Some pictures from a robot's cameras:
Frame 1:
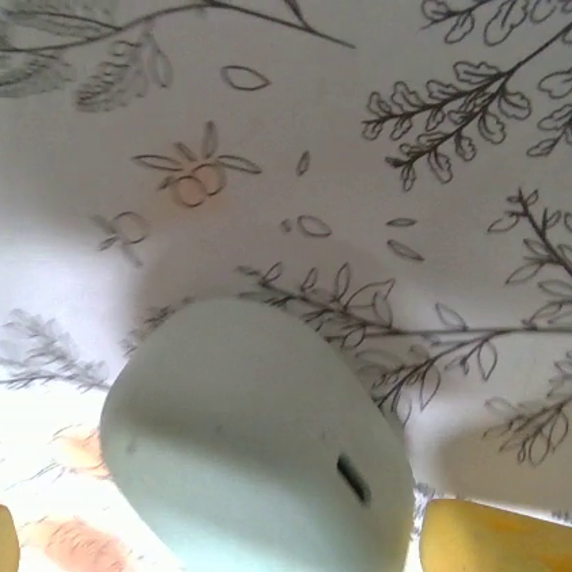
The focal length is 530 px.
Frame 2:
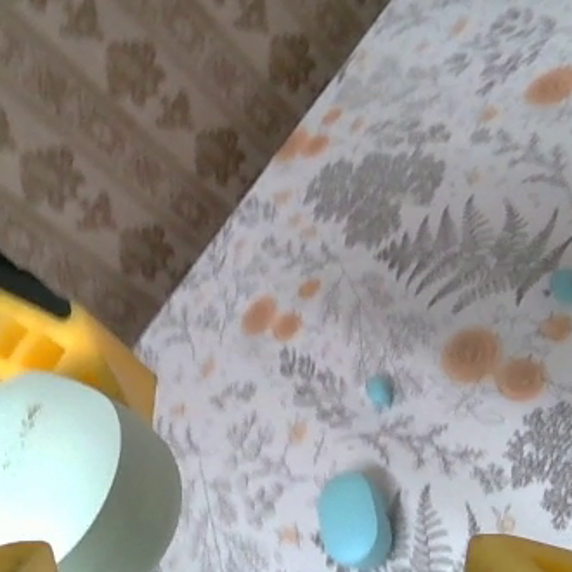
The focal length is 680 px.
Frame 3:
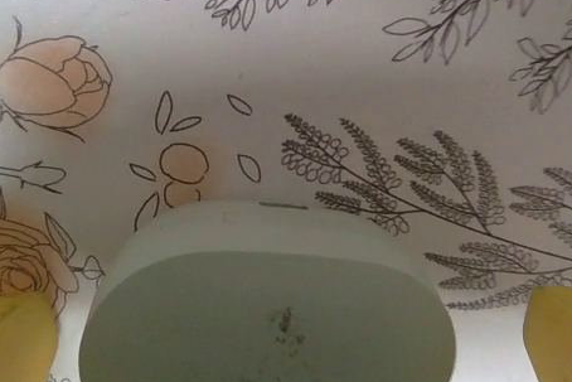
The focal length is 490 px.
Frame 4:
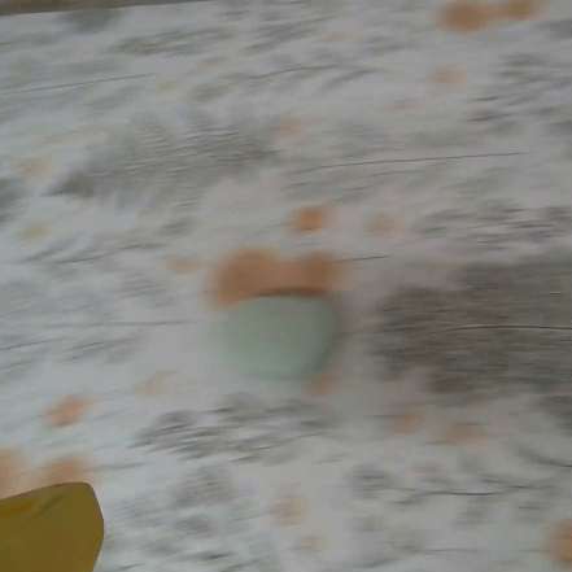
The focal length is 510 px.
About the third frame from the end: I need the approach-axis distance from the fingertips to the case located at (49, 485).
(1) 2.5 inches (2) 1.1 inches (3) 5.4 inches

(2)

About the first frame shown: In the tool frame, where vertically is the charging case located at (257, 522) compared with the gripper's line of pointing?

0.5 inches up

